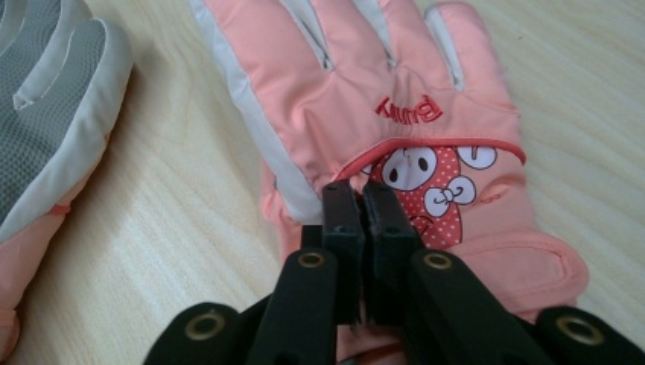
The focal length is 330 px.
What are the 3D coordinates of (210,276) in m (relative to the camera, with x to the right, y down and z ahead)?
(-0.045, 0.038, 0.133)

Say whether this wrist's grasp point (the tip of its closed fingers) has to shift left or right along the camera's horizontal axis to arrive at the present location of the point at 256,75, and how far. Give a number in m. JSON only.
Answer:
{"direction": "left", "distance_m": 0.031}

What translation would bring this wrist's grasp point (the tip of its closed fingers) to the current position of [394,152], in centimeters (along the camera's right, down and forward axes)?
(1.8, -1.7, 0.9)

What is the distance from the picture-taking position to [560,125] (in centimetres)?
14.0

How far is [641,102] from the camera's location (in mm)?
139

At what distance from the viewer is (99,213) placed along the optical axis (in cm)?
14.5

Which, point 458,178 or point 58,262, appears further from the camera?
point 58,262

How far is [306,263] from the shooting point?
7.0 centimetres

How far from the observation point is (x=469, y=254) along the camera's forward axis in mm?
98

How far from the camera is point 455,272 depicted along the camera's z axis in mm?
65

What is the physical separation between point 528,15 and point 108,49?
0.197m

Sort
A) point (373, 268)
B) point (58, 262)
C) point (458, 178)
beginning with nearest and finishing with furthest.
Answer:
point (373, 268) < point (458, 178) < point (58, 262)

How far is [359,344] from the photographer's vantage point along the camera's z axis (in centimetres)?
8.3

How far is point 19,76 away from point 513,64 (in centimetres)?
22.9

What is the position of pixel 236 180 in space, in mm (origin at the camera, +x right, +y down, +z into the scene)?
(-37, -1, 145)

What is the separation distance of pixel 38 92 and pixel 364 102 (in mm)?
149

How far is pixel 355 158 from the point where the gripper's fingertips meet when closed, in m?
0.015

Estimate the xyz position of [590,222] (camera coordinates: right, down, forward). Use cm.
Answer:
(10.4, 1.6, 12.7)

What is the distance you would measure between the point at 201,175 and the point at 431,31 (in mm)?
124

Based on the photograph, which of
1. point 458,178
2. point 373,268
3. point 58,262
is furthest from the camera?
point 58,262

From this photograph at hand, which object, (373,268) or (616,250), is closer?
(373,268)

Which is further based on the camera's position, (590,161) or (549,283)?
(590,161)

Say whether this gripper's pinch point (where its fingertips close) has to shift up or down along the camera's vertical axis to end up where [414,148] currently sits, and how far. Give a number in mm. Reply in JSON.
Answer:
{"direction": "up", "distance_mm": 19}

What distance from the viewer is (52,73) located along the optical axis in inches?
6.07

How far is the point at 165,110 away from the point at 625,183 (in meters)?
0.202

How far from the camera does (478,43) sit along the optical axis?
138 mm

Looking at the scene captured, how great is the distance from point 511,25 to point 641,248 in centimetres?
11.0
